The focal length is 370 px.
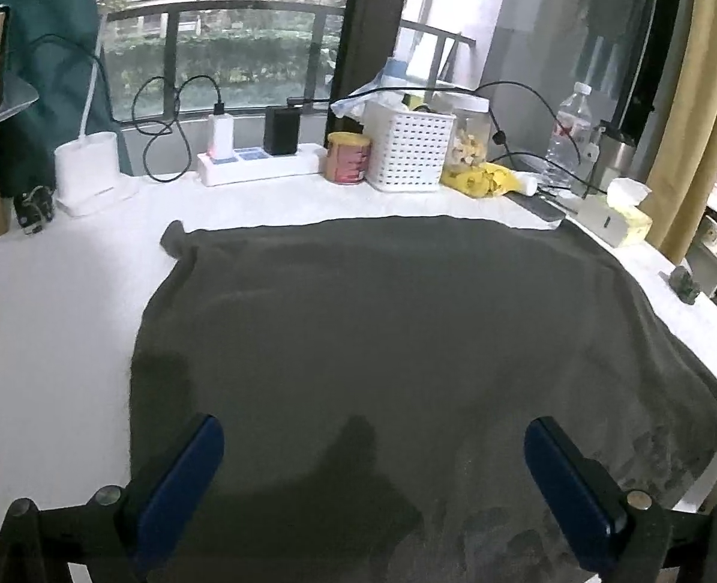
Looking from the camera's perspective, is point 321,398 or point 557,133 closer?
point 321,398

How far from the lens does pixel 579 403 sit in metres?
0.216

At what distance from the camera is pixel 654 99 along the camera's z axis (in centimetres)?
65.3

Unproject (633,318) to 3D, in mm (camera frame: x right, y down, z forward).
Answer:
(267, 22, 287)

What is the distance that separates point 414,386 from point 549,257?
0.247 meters

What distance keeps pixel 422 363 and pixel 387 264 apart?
11.1 cm

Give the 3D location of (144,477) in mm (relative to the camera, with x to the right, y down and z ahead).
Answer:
(-51, 42, 69)

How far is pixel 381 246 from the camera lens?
333mm

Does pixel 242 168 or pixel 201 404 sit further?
pixel 242 168

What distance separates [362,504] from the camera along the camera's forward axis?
0.150 meters

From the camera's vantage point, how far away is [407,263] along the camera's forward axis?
31.9cm

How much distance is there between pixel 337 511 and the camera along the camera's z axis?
146 mm

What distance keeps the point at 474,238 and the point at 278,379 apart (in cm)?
25.4

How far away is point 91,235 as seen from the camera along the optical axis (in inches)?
11.84

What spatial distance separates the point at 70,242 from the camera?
11.19 inches

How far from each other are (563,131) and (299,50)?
487 mm

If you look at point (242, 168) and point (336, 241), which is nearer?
point (336, 241)

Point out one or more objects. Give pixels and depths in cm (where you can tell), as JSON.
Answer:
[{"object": "white-covered counter", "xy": [78, 339], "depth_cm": 20.1}, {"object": "water bottle", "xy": [570, 129]}, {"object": "dark olive-grey garment", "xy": [378, 339], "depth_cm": 24.1}, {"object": "yellow bag", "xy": [483, 180], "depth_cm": 47.8}, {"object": "white power strip", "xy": [258, 165], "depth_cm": 43.9}, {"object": "red tin", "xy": [348, 157], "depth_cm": 45.1}]
